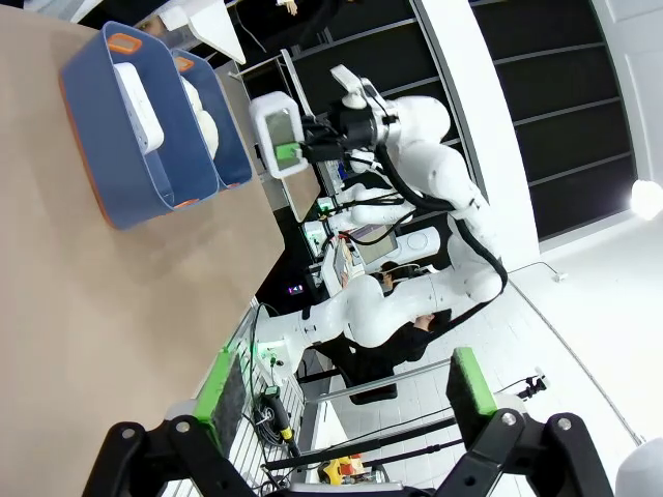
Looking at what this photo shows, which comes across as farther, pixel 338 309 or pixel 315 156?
pixel 338 309

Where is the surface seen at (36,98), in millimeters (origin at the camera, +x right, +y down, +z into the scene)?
(-351, -186, 323)

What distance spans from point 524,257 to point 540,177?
996mm

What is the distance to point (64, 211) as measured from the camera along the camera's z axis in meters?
0.350

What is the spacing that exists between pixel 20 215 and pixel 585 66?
16.822 feet

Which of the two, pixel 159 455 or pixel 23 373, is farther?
pixel 23 373

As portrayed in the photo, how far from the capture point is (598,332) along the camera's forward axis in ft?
8.524

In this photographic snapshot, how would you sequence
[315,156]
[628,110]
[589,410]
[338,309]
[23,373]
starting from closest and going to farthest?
1. [23,373]
2. [315,156]
3. [338,309]
4. [589,410]
5. [628,110]

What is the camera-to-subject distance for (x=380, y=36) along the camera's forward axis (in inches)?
152.53

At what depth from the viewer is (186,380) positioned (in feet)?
1.573

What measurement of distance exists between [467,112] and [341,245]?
2.361 metres

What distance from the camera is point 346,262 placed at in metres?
2.765

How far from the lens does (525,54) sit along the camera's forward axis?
348.7 centimetres

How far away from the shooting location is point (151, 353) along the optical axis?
431 millimetres

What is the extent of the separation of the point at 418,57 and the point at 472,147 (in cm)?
123.9

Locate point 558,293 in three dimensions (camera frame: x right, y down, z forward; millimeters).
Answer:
(2325, 401, 3340)

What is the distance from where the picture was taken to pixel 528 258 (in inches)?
165.92
